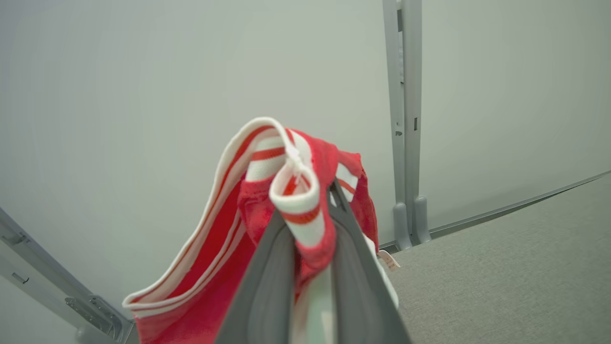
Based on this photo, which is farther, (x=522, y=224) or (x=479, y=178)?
(x=479, y=178)

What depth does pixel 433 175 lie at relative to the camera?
2.153 feet

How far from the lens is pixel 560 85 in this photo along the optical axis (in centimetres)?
57.7

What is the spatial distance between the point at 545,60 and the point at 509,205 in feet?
1.47

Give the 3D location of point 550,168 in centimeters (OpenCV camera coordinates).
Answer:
(76.9, 1.4, 69.9)

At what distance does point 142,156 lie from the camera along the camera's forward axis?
1.712 ft

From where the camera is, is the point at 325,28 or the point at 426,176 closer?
the point at 325,28

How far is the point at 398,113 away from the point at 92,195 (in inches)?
30.17

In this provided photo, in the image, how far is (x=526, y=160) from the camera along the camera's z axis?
67.3 centimetres

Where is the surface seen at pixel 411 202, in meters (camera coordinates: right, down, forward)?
(0.318, 0.114, 0.694)

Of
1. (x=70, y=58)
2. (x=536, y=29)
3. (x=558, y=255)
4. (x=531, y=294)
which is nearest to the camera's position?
(x=531, y=294)

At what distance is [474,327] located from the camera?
0.30 meters

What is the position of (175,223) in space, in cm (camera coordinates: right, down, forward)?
(-34.4, 15.8, 61.5)

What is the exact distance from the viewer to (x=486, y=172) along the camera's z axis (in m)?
0.67

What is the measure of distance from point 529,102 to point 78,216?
1.20 metres

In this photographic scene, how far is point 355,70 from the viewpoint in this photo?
1.641ft

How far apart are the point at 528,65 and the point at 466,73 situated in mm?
170

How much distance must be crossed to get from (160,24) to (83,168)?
0.38m

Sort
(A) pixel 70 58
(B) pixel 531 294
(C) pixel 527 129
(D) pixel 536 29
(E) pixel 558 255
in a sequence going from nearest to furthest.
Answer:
(B) pixel 531 294
(E) pixel 558 255
(A) pixel 70 58
(D) pixel 536 29
(C) pixel 527 129

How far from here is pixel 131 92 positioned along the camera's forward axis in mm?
458

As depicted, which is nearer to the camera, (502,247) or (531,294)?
(531,294)

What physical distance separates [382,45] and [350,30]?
0.08 metres

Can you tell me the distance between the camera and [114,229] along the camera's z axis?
1.965 ft
